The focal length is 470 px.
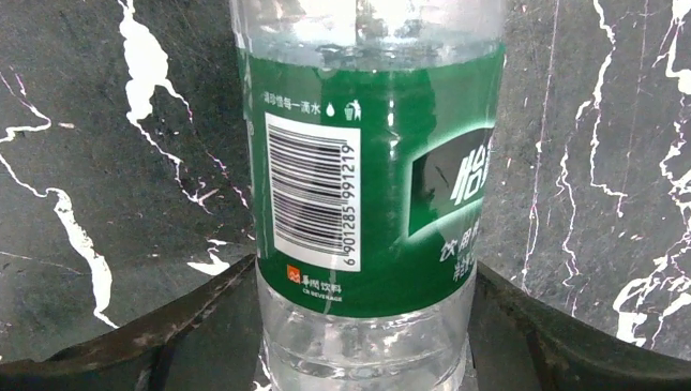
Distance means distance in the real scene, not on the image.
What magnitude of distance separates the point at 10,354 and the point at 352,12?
0.17 metres

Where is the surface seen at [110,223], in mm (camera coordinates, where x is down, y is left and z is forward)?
(9, 74, 150)

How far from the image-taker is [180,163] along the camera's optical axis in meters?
0.14

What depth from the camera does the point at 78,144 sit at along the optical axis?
13.7cm

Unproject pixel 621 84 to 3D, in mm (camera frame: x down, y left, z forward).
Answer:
(-40, -100, 161)

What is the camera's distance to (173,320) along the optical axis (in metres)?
0.09

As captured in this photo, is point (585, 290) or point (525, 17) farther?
point (585, 290)

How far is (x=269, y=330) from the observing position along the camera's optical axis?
0.12 meters

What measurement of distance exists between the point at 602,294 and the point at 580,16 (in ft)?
0.44

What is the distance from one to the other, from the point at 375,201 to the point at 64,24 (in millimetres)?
95

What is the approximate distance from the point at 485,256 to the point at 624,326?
105 millimetres

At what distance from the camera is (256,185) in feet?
0.35

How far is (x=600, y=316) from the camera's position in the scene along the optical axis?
222 millimetres

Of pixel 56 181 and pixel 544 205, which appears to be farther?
pixel 544 205

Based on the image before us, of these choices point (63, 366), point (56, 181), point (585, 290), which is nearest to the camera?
point (63, 366)

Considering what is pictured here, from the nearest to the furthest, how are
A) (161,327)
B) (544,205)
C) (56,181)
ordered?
(161,327)
(56,181)
(544,205)

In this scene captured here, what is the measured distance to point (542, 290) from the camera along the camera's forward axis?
0.20 metres

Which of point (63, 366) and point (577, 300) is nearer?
point (63, 366)

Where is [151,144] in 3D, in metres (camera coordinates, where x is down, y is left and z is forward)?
(-0.015, 0.057, 0.141)

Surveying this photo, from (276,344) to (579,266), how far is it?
14.8 centimetres

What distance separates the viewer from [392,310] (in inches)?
4.04

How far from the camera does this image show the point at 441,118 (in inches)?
3.44

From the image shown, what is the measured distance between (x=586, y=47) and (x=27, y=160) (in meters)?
0.18
